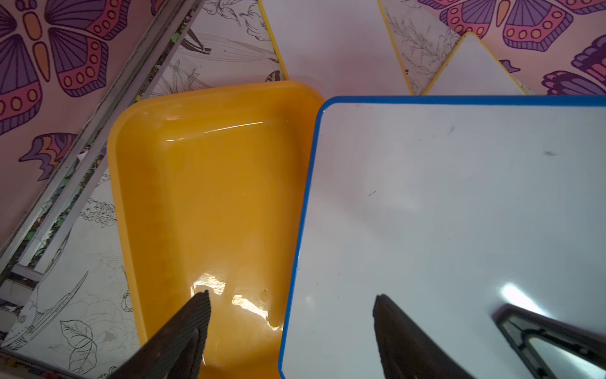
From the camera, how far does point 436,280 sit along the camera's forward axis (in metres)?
0.15

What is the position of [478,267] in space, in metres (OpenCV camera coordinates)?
(0.124, 0.051, 0.141)

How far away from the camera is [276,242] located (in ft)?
1.00

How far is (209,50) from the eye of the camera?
0.31 m

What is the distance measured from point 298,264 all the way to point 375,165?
0.384 feet

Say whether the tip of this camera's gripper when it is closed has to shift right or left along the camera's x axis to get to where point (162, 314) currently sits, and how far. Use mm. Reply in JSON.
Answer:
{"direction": "left", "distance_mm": 143}

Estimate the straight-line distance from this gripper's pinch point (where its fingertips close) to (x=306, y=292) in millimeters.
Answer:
127

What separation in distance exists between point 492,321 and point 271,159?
0.878 ft

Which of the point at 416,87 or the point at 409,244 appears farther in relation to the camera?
the point at 416,87

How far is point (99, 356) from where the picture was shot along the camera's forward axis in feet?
0.83

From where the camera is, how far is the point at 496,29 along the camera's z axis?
39.0 cm

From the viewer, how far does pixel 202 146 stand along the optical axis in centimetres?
29.4

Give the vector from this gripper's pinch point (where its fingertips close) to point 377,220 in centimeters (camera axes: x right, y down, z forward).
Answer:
(6.8, -2.4, 7.8)

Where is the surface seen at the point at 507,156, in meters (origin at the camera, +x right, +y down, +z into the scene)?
(0.129, -0.017, 0.128)

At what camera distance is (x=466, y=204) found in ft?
0.46

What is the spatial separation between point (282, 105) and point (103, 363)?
0.37 metres

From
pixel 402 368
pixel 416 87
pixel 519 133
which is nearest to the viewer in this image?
pixel 402 368

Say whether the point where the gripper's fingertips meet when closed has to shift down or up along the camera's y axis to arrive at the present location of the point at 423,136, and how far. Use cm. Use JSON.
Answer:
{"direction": "up", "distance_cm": 8.3}

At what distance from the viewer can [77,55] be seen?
0.847 feet

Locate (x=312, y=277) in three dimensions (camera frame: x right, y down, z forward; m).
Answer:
(0.019, 0.083, 0.208)

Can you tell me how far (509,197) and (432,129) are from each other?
59 millimetres

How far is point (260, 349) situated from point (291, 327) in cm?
10.4

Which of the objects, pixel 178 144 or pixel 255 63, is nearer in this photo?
pixel 178 144

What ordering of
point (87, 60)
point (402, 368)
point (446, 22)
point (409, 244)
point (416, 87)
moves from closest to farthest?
1. point (402, 368)
2. point (409, 244)
3. point (87, 60)
4. point (416, 87)
5. point (446, 22)

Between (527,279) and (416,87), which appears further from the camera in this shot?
(416,87)

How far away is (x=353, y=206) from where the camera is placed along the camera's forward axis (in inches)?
7.18

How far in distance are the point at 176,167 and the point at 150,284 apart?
0.14 m
